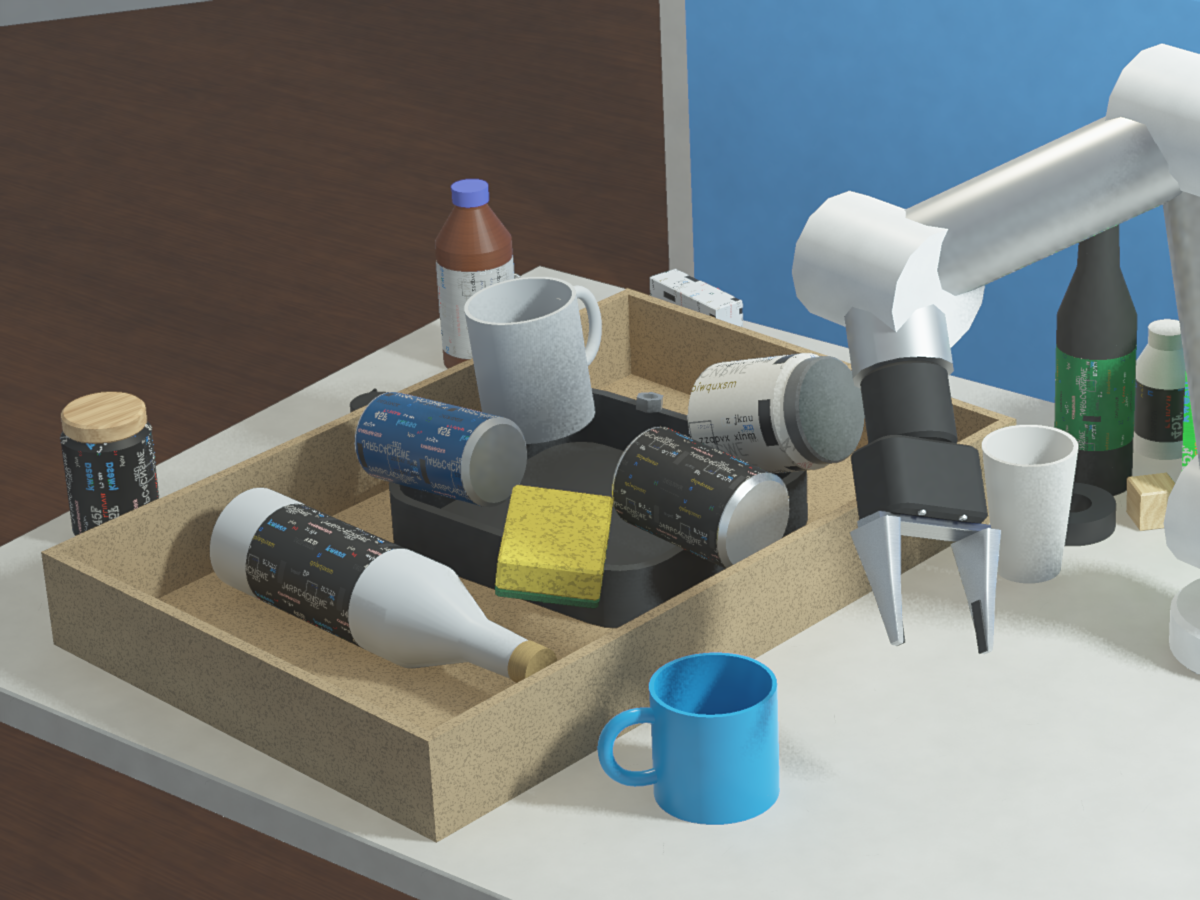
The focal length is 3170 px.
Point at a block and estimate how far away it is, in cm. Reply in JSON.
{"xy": [1148, 499], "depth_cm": 234.1}
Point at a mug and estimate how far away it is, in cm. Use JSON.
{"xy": [534, 354], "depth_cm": 237.8}
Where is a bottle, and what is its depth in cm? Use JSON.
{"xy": [468, 262], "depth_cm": 261.1}
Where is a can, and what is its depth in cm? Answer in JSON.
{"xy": [699, 497], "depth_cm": 220.2}
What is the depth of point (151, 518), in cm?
229.4
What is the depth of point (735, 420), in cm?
231.2
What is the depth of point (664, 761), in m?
2.02
